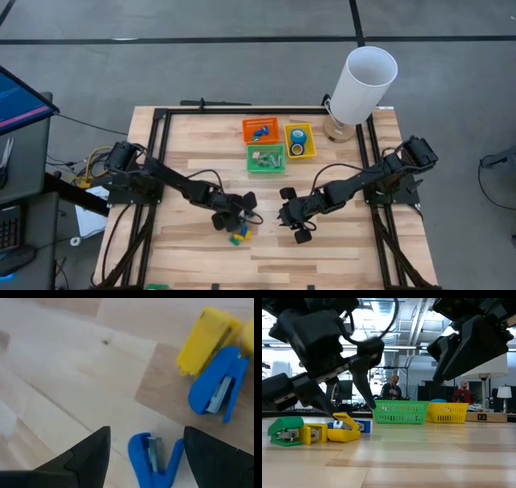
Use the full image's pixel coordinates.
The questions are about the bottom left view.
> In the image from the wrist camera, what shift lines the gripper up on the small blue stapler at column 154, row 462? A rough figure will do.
Just 0.00 m to the right and 0.02 m down.
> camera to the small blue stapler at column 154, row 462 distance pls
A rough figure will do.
Close to 0.12 m.
